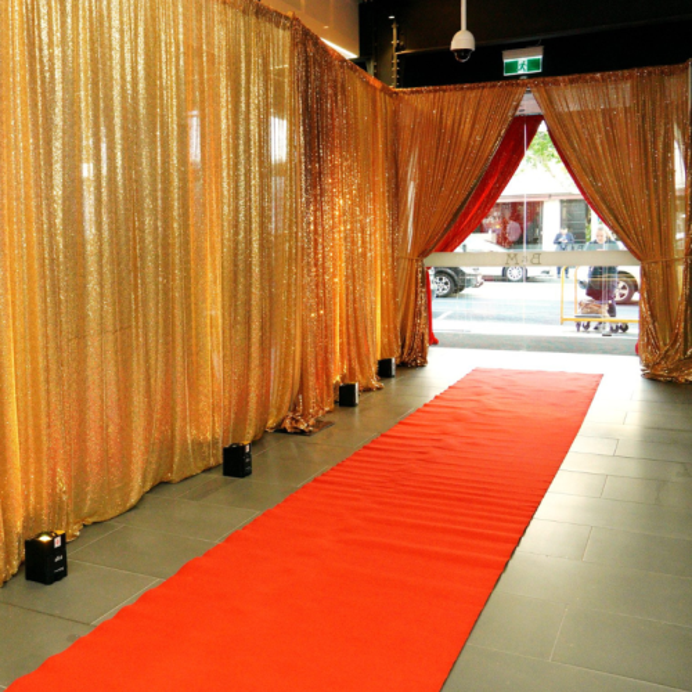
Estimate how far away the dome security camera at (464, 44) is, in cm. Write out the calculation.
Endpoints: (462, 29), (462, 62)
Real span ≈ 22.4 cm
Apparent span = 62 - 29 = 33 px
Focal length ≈ 740 px
Distance from the camera = focal length * real span / apparent span = 740 * 22.4 / 33 = 502.3 cm
